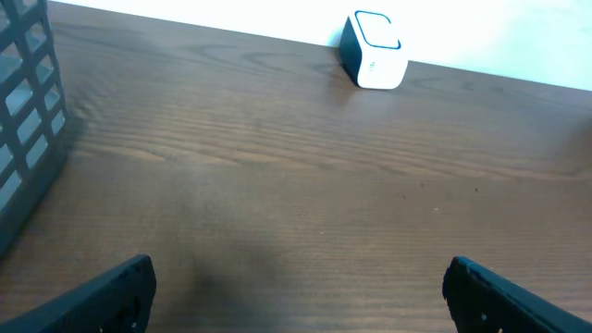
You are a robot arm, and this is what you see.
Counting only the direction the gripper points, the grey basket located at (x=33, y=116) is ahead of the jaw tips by 4.9 inches.
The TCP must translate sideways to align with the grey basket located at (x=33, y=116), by 7.0 inches left.
